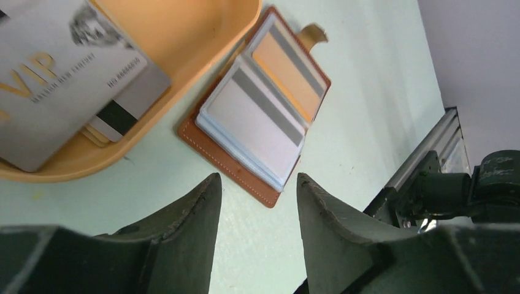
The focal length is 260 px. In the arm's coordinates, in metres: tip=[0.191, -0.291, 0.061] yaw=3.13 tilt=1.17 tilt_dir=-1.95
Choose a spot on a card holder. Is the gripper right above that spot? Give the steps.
Card holder: at (192, 135)
Spot straight below the gripper: (217, 181)
Gap right in the picture ~ -0.017 m
Gap up in the picture ~ 0.032 m
Picture right, in the arm's axes = (cos(yaw), sin(yaw)) = (cos(3.13), sin(3.13)) = (-1.000, 0.012)
Picture up, in the arm's axes = (-sin(yaw), cos(yaw)) = (-0.012, -1.000)
Move = gap right * picture right + gap up * picture up = -0.017 * (-1.000, 0.012) + 0.032 * (-0.012, -1.000) = (0.017, -0.032) m
Goal = tip + move = (0.191, -0.291) + (0.017, -0.032) = (0.208, -0.323) m
Distance to move = sqrt(0.017**2 + (-0.032)**2) = 0.036 m
Lined up (within 0.02 m)? 0.036 >= 0.02, so no
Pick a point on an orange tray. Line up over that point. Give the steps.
Orange tray: at (186, 32)
Spot straight below the gripper: (217, 181)
Gap right in the picture ~ -0.024 m
Gap up in the picture ~ 0.106 m
Picture right, in the arm's axes = (cos(yaw), sin(yaw)) = (cos(3.13), sin(3.13)) = (-1.000, 0.012)
Picture up, in the arm's axes = (-sin(yaw), cos(yaw)) = (-0.012, -1.000)
Move = gap right * picture right + gap up * picture up = -0.024 * (-1.000, 0.012) + 0.106 * (-0.012, -1.000) = (0.023, -0.106) m
Goal = tip + move = (0.191, -0.291) + (0.023, -0.106) = (0.214, -0.397) m
Distance to move = sqrt(0.023**2 + (-0.106)**2) = 0.108 m
Lined up to begin with (within 0.02 m)? 0.108 >= 0.02, so no
